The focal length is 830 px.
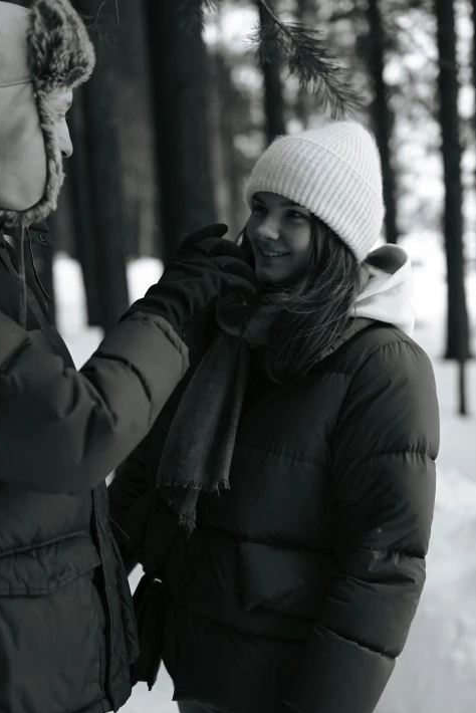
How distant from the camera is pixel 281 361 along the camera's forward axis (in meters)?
2.23

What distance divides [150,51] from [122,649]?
17.2ft

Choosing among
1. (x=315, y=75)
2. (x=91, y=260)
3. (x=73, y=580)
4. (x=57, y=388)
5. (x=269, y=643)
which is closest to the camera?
(x=57, y=388)

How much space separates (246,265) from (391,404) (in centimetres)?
51

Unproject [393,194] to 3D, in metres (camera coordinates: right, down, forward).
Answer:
(3.07, -3.21, 16.34)

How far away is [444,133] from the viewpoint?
11.4 meters

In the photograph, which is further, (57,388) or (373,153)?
(373,153)

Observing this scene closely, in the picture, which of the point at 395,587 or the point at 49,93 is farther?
the point at 395,587

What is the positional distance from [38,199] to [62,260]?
26194 mm

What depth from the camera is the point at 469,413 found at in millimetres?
12554

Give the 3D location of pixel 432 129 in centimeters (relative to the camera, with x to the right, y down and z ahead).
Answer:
(387, -453, 1647)

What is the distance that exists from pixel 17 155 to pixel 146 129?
2512 centimetres

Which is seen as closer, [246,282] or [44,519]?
[44,519]

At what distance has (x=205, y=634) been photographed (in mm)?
2260

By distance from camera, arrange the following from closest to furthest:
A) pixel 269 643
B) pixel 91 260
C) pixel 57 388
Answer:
pixel 57 388, pixel 269 643, pixel 91 260

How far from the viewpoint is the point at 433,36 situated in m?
11.9

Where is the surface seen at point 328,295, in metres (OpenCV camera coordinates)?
(0.25, -0.17, 2.25)

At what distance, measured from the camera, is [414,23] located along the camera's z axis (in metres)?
12.3

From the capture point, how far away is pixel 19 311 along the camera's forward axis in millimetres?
1735

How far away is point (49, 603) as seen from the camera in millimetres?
1756

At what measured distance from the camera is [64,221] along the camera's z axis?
101 feet

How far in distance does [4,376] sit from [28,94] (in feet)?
1.91

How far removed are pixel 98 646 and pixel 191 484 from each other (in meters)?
0.50
